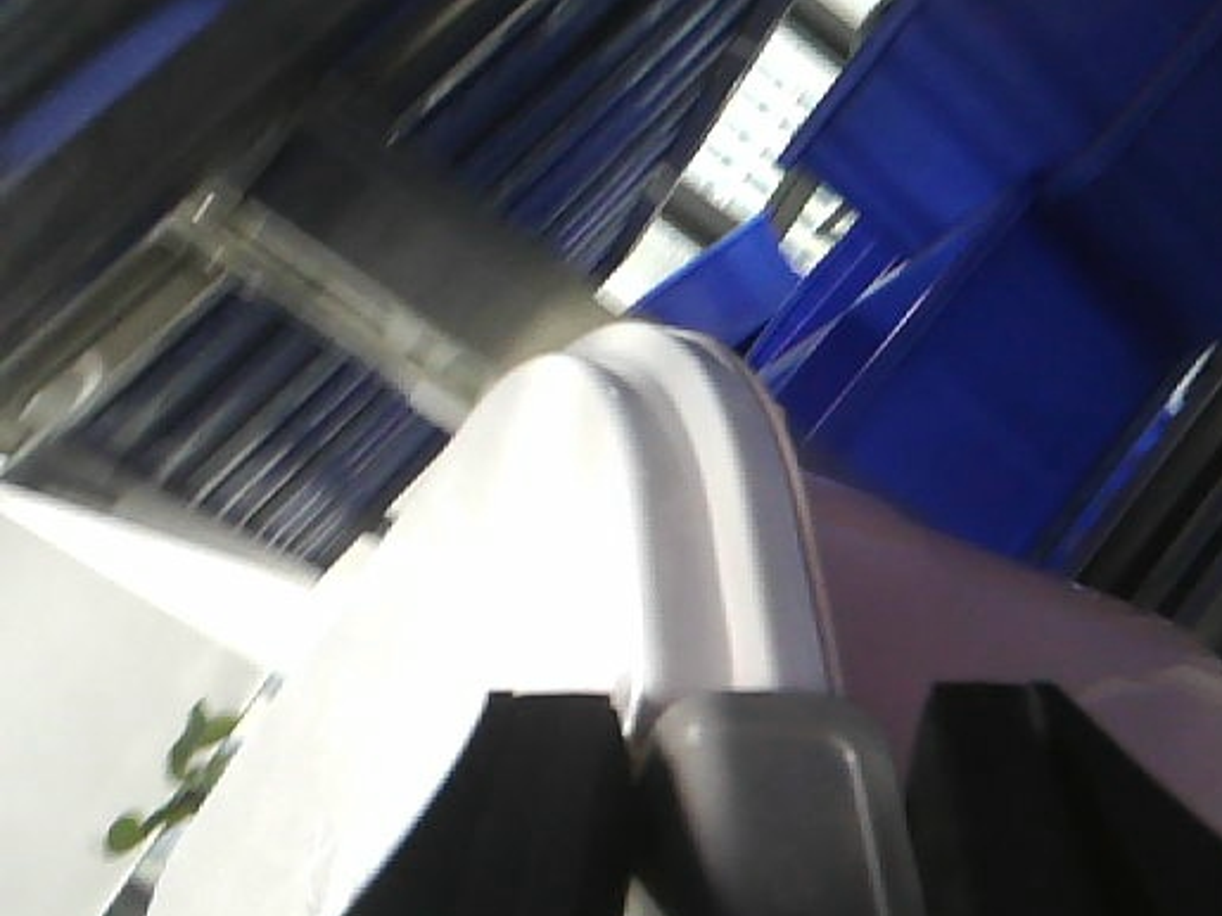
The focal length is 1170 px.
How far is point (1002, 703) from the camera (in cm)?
10.7
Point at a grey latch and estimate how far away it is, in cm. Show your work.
Location: (772, 869)
Endpoints: (641, 881), (917, 872)
Size in pixels = sqrt((917 - 641)^2 + (881 - 872)^2) = 276 px
Real size: about 2.5 cm
Depth = focal length * real size / size in pixels = 1170 * 2.5 / 276 = 10.6 cm
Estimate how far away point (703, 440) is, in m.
0.159
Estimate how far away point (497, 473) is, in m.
0.193
